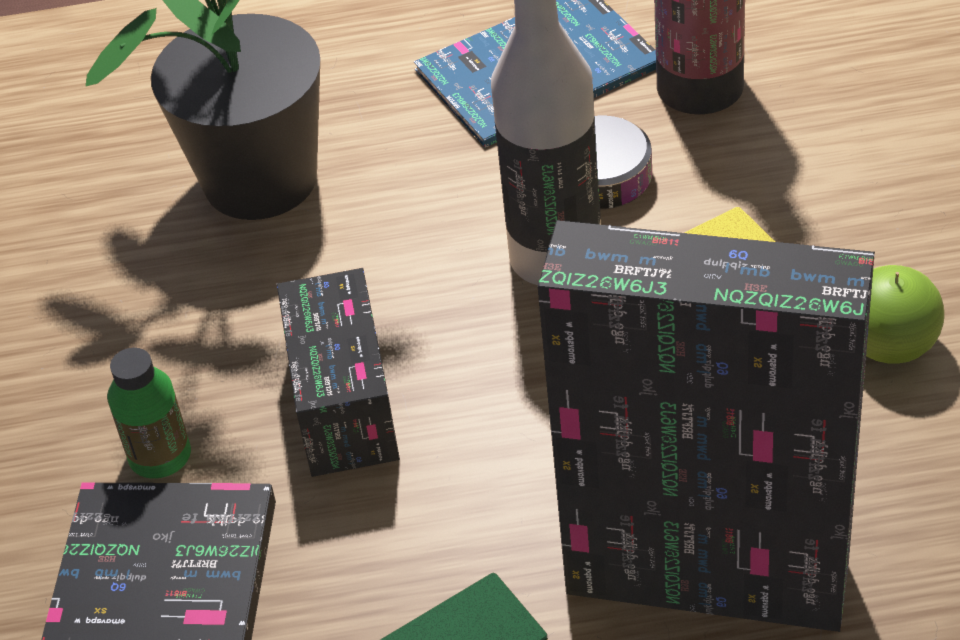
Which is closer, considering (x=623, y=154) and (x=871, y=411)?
(x=871, y=411)

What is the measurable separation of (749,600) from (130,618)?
1.406ft

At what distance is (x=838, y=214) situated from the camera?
1653 millimetres

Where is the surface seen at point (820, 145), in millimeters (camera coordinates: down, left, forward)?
(-147, -287, 1710)

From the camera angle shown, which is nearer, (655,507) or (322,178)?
(655,507)

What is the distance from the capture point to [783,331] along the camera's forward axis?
3.852 ft

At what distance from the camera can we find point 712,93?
5.683ft

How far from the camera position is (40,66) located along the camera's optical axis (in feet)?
6.132

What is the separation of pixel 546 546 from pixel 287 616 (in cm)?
19.1

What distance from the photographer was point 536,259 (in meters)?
1.606

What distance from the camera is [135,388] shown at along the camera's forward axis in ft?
4.805

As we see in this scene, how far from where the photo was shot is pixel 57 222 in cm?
172.6

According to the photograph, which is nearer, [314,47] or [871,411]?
[871,411]

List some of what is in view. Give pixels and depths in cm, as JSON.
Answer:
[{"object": "box", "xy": [705, 418], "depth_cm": 124.8}]

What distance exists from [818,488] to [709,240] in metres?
0.184

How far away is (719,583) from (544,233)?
341 mm

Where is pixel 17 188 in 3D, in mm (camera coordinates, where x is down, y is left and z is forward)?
(-114, 401, 1759)

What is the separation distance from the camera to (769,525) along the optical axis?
1.313 meters
